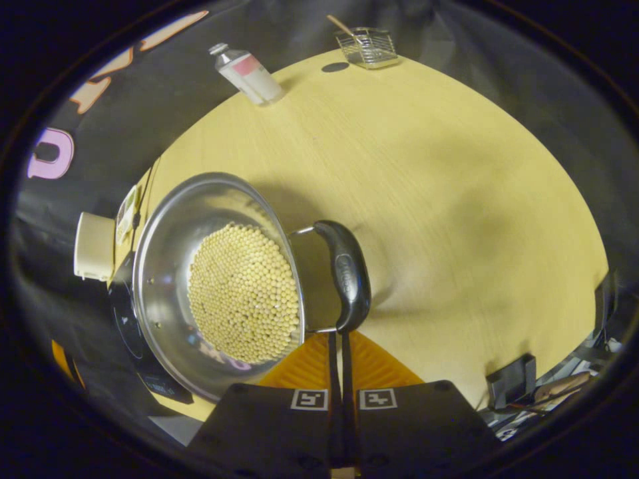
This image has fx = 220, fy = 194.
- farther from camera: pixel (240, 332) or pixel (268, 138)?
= pixel (268, 138)
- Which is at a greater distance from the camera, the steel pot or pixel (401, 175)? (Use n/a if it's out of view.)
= steel pot
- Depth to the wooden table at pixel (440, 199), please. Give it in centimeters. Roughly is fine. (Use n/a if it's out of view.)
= 18
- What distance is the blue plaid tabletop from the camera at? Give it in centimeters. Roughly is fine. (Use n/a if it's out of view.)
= n/a
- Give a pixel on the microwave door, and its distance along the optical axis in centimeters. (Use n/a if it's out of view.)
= n/a
